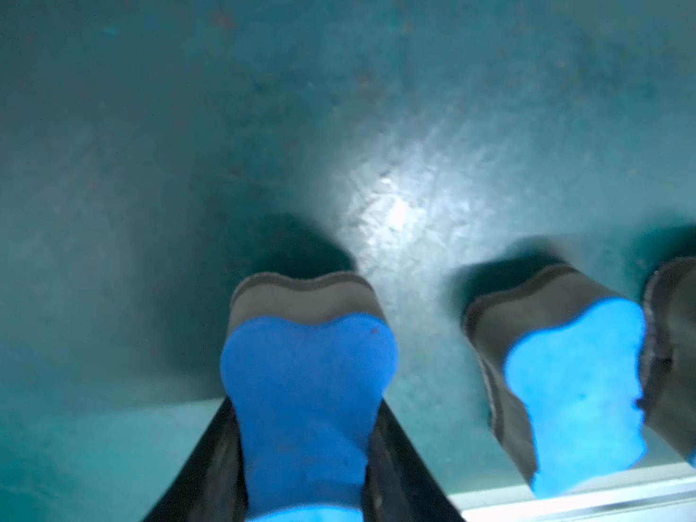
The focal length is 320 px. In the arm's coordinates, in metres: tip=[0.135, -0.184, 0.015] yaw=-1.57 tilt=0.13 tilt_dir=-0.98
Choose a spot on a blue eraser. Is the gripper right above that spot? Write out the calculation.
Blue eraser: pixel (308, 386)
Spot straight below the gripper: (305, 409)
Gap right in the picture ≈ -0.001 m
Gap up in the picture ≈ 0.025 m
Picture right, in the arm's axes = (cos(yaw), sin(yaw)) = (cos(-1.57), sin(-1.57)) = (0.001, -1.000)
Picture up, in the arm's axes = (-sin(yaw), cos(yaw)) = (1.000, 0.001)
Move = gap right × picture right + gap up × picture up = -0.001 × (0.001, -1.000) + 0.025 × (1.000, 0.001) = (0.025, 0.001) m
Goal = tip + move = (0.135, -0.184) + (0.025, 0.001) = (0.160, -0.183) m
Length of the move = √(0.025² + 0.001²) = 0.025 m
Lined up (within 0.02 m)? 0.025 ≥ 0.02, so no
